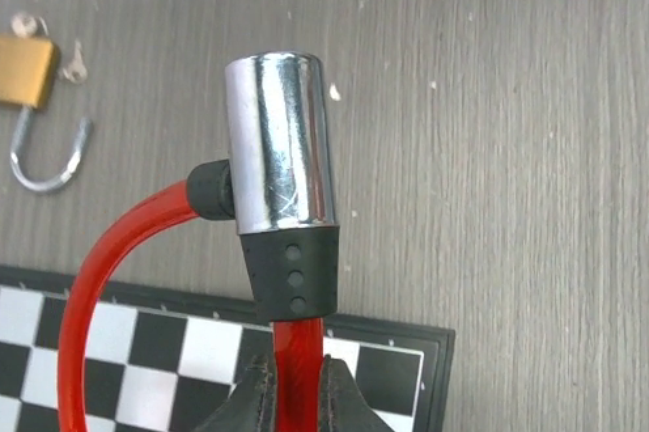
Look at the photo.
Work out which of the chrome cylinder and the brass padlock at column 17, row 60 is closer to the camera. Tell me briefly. Going with the chrome cylinder.
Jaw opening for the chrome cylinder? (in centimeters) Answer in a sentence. It measures about 2.1cm.
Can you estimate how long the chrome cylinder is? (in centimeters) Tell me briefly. Somewhere around 3.8cm.
